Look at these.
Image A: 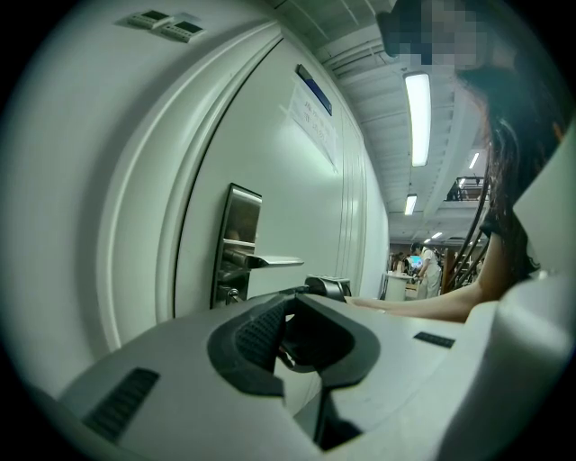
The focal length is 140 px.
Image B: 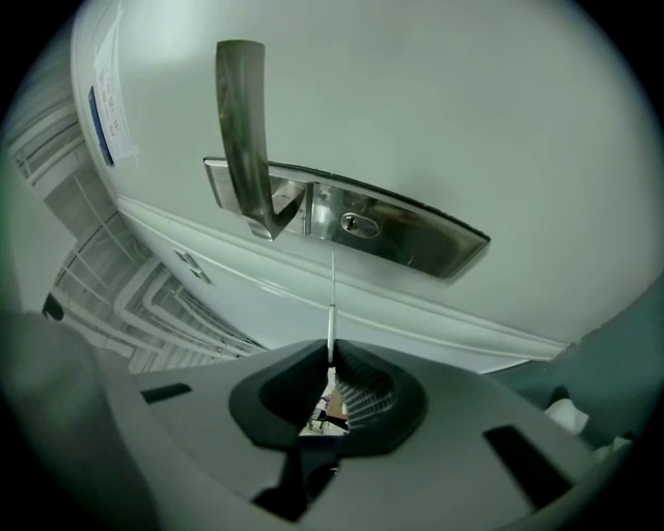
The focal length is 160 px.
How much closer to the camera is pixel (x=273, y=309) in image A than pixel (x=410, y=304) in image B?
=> 150 mm
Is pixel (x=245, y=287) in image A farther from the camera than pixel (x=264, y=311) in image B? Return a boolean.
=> false
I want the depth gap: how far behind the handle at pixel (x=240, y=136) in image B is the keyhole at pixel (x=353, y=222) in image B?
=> approximately 83 mm
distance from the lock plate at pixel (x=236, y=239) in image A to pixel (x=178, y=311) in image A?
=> approximately 154 mm
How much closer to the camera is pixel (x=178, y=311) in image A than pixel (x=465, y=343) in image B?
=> 98 mm
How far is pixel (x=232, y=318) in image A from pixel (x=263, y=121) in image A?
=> approximately 371 mm
